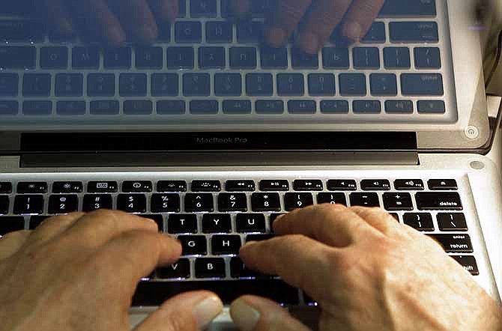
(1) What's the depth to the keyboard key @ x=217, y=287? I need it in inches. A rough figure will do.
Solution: 18in
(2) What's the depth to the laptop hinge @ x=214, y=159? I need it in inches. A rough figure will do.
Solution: 21in
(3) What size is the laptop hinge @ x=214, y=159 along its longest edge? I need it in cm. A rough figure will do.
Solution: 23cm
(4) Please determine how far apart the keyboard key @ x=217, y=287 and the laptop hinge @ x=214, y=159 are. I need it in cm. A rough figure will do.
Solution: 9cm
